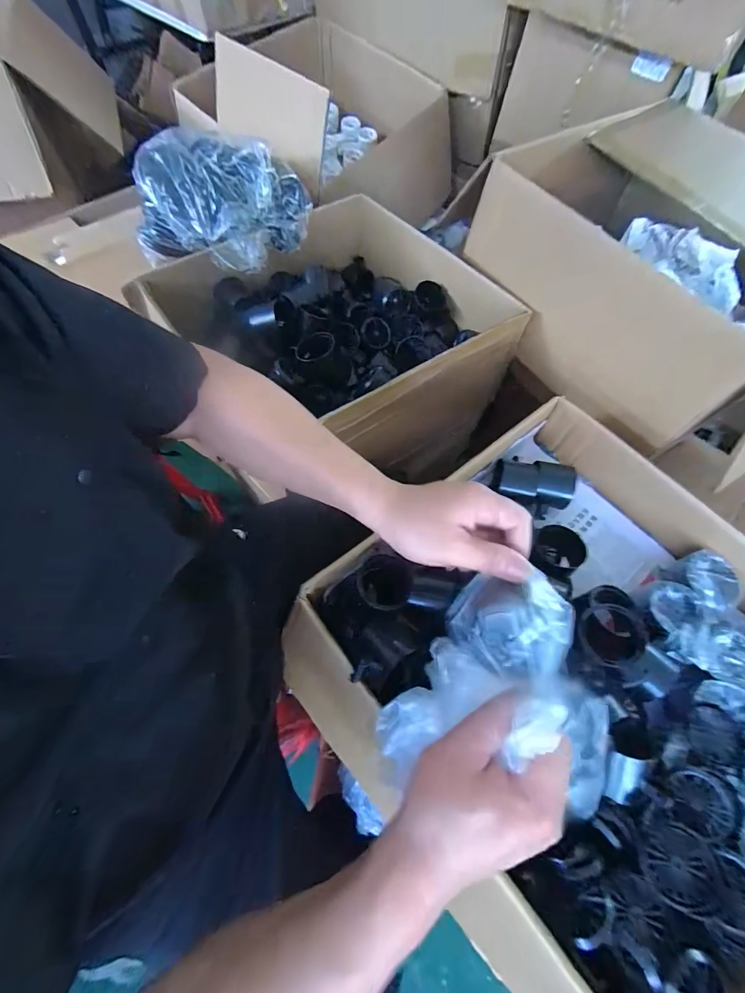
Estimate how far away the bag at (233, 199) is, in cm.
62.2
